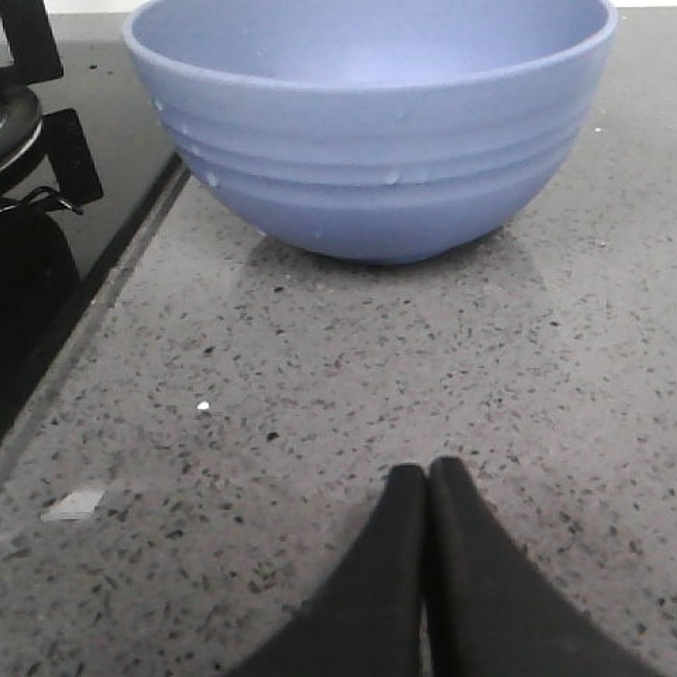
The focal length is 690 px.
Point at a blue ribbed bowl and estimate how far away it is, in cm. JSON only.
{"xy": [374, 119], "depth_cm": 16.3}
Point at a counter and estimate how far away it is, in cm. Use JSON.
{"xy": [401, 409], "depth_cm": 18.0}
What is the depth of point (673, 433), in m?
0.173
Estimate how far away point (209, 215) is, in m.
0.262
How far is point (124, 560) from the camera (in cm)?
14.5
